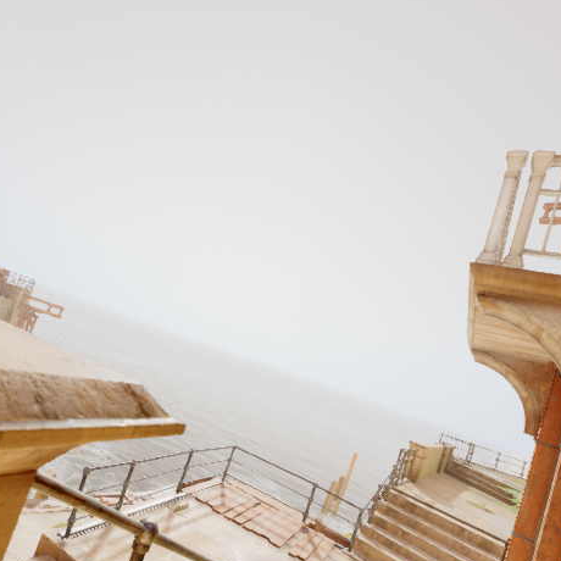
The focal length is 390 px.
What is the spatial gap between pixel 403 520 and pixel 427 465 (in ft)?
18.6

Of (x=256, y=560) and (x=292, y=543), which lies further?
(x=292, y=543)

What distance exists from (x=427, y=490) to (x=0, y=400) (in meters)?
14.1

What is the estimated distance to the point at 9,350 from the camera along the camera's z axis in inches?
19.9

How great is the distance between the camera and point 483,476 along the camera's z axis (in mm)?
17314

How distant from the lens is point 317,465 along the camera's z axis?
4915cm

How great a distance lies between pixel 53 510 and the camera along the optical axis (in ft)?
42.9

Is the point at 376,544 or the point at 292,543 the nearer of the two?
the point at 292,543

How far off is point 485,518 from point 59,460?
22468 mm

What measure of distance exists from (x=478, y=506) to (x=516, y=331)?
1071 cm

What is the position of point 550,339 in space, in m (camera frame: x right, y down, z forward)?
(2.13, 0.50, 3.33)

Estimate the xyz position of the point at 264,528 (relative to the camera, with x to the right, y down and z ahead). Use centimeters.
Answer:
(-36, 516, 764)

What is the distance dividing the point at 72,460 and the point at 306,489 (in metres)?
23.0

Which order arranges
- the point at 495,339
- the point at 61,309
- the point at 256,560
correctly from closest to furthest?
the point at 495,339, the point at 256,560, the point at 61,309

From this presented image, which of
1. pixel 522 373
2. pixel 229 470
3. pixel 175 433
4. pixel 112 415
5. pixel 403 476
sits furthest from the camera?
pixel 229 470

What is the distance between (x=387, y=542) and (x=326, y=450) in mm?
58019

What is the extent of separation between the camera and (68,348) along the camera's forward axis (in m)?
71.9

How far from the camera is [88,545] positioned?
16.4 feet

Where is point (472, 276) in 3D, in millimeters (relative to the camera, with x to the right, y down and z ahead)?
(1627, -10, 3573)

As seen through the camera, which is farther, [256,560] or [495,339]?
[256,560]

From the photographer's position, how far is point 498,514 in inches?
489

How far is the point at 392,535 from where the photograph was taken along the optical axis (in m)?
8.88

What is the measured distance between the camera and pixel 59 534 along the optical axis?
4.95 metres
